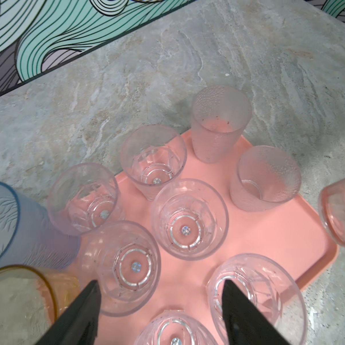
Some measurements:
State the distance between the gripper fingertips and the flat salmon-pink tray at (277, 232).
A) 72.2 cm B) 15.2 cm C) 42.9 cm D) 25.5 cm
D) 25.5 cm
